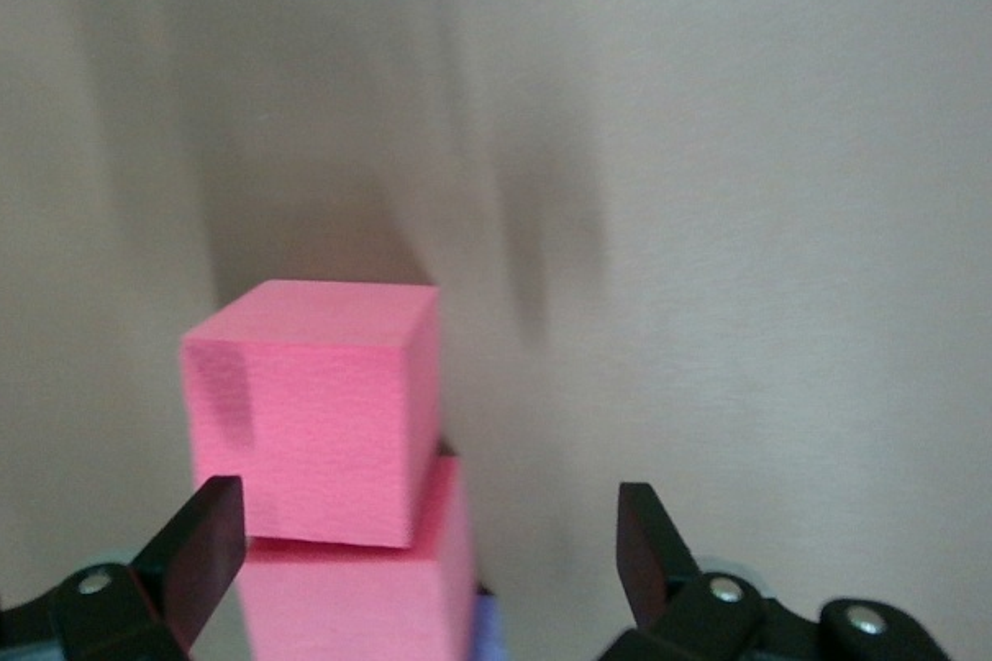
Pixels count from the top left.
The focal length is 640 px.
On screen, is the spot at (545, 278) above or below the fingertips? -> Above
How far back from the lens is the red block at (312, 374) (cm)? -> 16.2 cm
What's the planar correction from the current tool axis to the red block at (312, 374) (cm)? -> Left 3.1 cm, up 3.7 cm
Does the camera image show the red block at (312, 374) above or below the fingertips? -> Above
